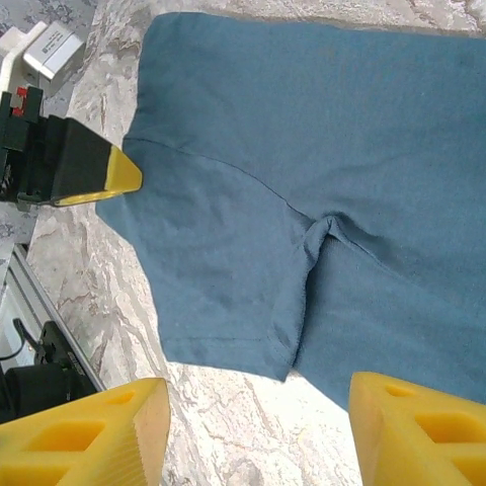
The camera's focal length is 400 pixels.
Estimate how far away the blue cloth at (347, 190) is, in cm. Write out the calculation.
Actual size ≈ 22.9 cm
Opposite edges: (330, 396), (361, 32)
Size in the image = sqrt((361 - 330)^2 + (396 - 32)^2) = 365 px
Depth = focal length * actual size / size in the image = 400 * 22.9 / 365 = 25.1 cm
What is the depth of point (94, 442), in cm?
6.3
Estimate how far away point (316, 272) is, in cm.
25.4
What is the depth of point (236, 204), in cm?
31.0
